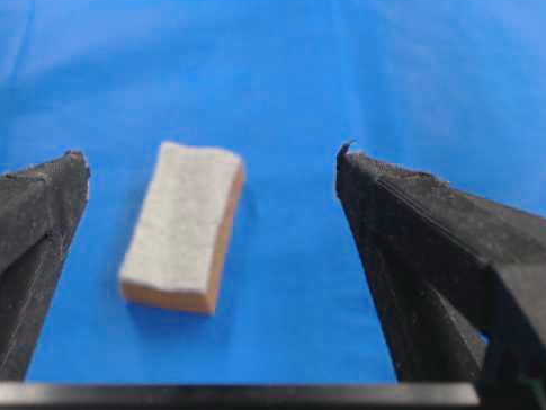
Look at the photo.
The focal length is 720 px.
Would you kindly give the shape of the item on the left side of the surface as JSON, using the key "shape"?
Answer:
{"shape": "rectangular block"}
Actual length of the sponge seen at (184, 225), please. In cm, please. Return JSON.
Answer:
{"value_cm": 10.9}
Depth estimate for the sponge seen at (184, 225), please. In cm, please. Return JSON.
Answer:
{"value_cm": 44.9}
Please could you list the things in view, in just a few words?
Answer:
Pale-topped orange-brown block, blue sheet, dark gripper fingers
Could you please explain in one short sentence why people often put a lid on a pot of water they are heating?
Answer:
A lid keeps the heat in, so the water boils sooner.
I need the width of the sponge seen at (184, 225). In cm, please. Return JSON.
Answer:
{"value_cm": 6.0}
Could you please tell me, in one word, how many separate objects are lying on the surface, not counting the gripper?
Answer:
One
